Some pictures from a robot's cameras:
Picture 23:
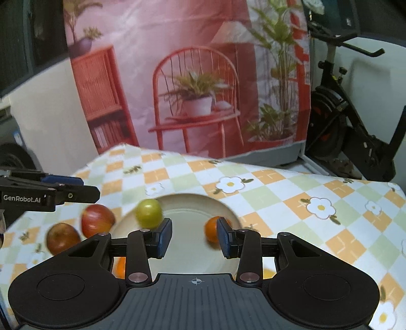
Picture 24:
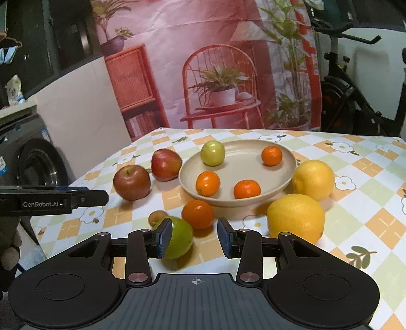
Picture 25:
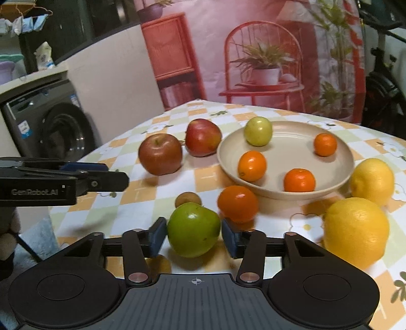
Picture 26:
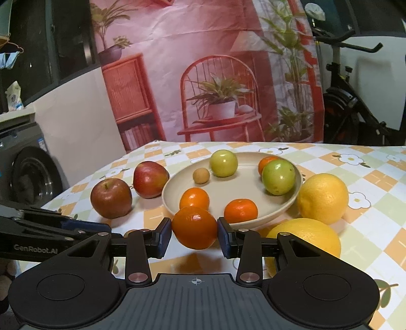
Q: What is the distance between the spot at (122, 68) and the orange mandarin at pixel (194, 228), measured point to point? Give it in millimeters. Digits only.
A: 887
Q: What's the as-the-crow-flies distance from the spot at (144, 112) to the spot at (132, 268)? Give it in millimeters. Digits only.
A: 884
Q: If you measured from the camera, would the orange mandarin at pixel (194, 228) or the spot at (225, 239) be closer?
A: spot at (225, 239)
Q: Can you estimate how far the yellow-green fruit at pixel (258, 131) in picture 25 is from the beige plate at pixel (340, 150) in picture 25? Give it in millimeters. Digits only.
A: 135
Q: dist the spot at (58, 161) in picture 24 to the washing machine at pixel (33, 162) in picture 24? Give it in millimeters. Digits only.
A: 196
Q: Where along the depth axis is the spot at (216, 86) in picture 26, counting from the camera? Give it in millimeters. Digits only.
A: 862
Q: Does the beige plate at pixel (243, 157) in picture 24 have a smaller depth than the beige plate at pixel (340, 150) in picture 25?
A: nope
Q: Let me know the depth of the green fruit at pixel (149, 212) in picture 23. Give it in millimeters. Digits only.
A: 272
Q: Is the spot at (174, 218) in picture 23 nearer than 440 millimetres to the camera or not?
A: yep
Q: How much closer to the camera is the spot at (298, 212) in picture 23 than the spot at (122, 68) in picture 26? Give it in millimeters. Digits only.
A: 464
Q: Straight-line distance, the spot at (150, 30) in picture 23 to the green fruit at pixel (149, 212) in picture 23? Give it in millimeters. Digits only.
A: 772
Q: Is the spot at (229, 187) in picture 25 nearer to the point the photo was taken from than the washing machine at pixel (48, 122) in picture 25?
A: yep
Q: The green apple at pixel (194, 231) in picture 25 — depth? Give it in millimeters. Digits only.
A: 130
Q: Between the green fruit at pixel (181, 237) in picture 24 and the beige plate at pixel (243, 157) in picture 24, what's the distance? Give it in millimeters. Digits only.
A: 232
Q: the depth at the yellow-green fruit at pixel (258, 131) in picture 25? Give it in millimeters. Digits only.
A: 273
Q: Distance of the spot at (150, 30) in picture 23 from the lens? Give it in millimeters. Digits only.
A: 616
